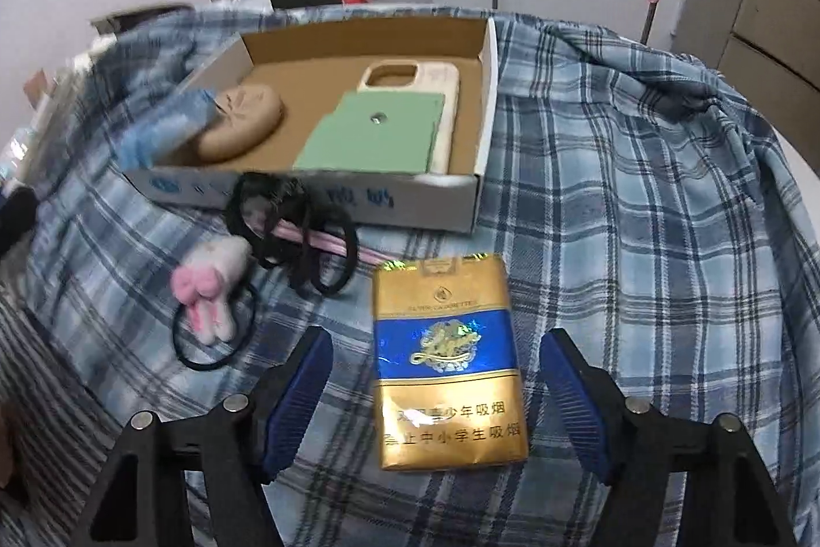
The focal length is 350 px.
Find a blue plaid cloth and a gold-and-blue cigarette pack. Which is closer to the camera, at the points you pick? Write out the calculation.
Blue plaid cloth: at (636, 201), depth: about 18.9 cm
Gold-and-blue cigarette pack: at (452, 425), depth: about 11.0 cm
Comparison: 11.0 < 18.9
Closer to the camera: gold-and-blue cigarette pack
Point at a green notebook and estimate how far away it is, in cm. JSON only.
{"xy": [371, 137], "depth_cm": 18.7}
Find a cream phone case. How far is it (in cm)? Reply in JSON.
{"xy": [434, 80], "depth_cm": 23.3}
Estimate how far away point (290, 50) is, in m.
0.279
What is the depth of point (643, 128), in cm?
22.9
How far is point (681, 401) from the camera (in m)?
0.123
